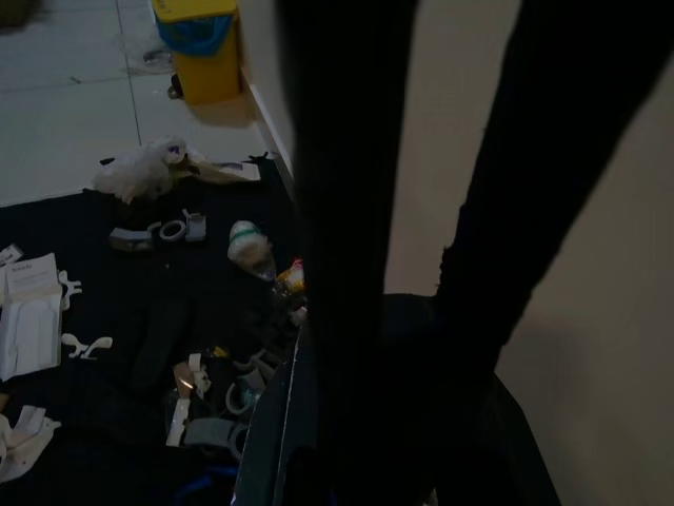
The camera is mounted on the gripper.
Prompt: Based on this photo, what's the distance between the spot at pixel x=269, y=463 and the spot at pixel x=236, y=58?
a: 78.2cm
b: 123.7cm
c: 195.6cm
Response: a

Prompt: Estimate depth: the spot at pixel x=132, y=481.
a: 66.9cm
b: 39.0cm
c: 114.8cm
Response: b

Prompt: Less than 23cm from the camera: is that where the spot at pixel x=181, y=250 is?
a: Yes
b: No
Response: b

Prompt: When you look at this photo, can you tell me which of the two, the spot at pixel x=236, y=58 or the spot at pixel x=269, y=463, is positioned farther away from the camera that took it?
a: the spot at pixel x=236, y=58
b: the spot at pixel x=269, y=463
Response: a

Prompt: Quick one: the spot at pixel x=210, y=41 nearer the lens than the spot at pixel x=236, y=447?
a: Yes
b: No
Response: b

Prompt: So how far away from us is the spot at pixel x=44, y=245 in this picture?
a: 106.9cm
b: 211.7cm
c: 54.0cm
d: 27.3cm
Response: c

